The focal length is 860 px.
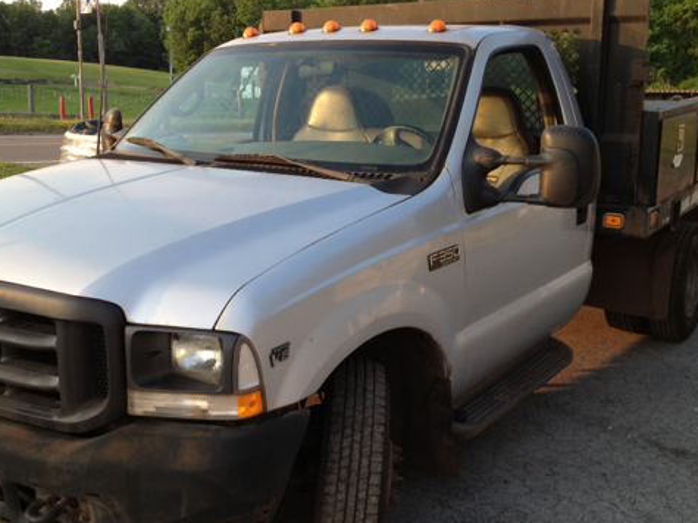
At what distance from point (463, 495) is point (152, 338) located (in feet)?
6.14

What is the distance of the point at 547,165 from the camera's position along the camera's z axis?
3104 mm

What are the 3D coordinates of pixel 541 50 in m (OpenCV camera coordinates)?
(0.94, -1.03, 4.20)

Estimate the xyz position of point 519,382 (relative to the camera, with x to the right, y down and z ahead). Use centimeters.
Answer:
(79, 56, 401)

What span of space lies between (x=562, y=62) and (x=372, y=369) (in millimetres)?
2336

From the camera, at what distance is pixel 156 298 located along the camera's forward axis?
7.89 feet

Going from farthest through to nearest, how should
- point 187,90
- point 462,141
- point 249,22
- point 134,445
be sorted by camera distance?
point 249,22, point 187,90, point 462,141, point 134,445

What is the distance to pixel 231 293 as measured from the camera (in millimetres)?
2404

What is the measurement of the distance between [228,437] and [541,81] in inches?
105

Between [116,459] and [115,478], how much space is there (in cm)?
5

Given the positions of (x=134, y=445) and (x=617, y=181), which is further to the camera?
(x=617, y=181)

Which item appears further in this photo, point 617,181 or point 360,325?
point 617,181

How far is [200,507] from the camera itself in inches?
92.4

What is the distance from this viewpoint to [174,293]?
242 centimetres

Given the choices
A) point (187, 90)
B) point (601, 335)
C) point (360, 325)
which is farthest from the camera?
point (601, 335)

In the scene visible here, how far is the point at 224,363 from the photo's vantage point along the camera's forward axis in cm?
235

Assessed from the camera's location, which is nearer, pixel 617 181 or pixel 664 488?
pixel 664 488

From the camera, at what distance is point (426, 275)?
318 cm

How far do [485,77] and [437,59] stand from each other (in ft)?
0.76

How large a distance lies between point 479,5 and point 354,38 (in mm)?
1606

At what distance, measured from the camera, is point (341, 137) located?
3.71 m

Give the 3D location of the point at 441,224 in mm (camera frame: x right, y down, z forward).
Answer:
(350, -142, 3259)

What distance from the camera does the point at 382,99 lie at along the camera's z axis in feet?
12.3
